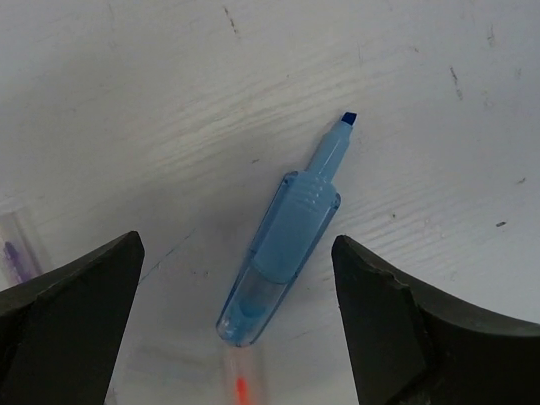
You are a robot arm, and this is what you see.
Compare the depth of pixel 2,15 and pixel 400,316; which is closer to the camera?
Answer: pixel 400,316
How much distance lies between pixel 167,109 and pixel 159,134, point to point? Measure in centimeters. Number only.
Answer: 1.2
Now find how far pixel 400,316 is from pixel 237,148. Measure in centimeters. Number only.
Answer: 11.1
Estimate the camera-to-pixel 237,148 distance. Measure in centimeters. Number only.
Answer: 17.6
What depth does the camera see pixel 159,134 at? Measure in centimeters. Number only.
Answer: 17.3
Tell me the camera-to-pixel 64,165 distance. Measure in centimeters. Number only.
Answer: 17.2
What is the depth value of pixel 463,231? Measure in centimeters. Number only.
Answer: 18.7
